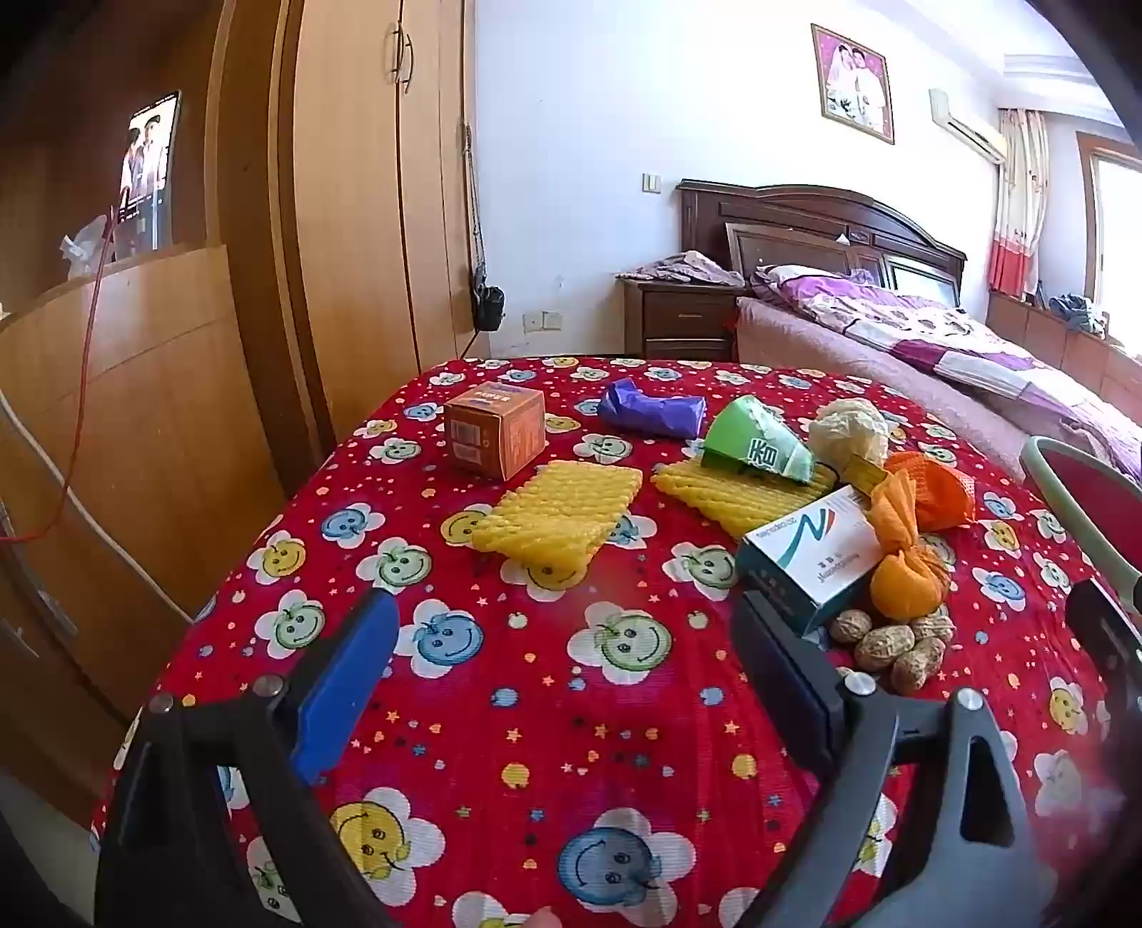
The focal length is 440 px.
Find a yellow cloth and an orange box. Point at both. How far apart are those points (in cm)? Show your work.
Yellow cloth: at (561, 517), depth ≈ 20.6 cm
Orange box: at (493, 427), depth ≈ 24.6 cm
Difference across the image ≈ 6.1 cm
Depth difference = 24.6 − 20.6 = 4.0 cm
Total distance = √(difference across the image² + depth difference²) = √(6.1² + 4.0²) = 7.3 cm
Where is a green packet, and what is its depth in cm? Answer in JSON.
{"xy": [747, 440], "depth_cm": 23.1}
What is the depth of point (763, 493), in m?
0.22
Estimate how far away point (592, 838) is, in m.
0.09
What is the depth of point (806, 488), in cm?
21.9
